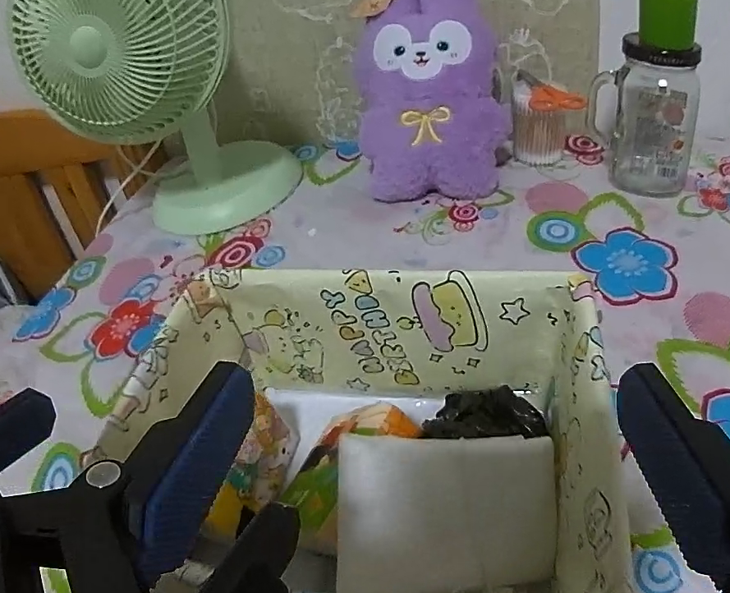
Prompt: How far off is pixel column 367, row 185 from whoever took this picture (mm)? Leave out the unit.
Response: 494

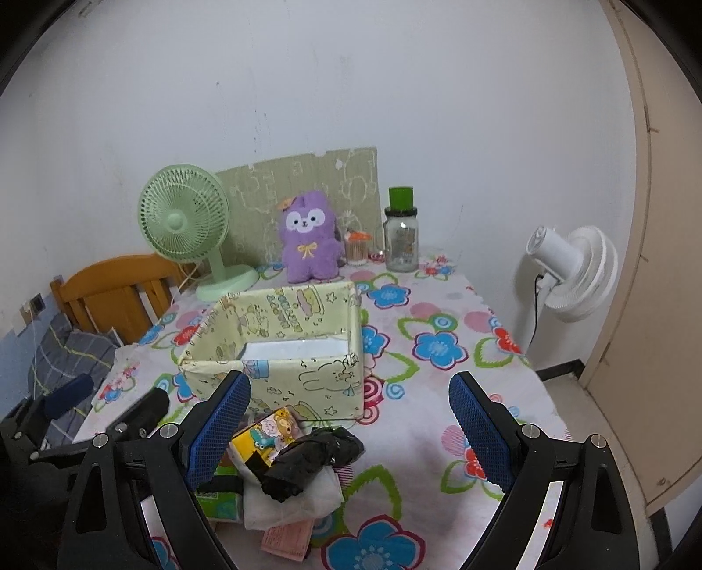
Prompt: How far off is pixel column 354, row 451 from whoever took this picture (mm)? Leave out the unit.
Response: 226

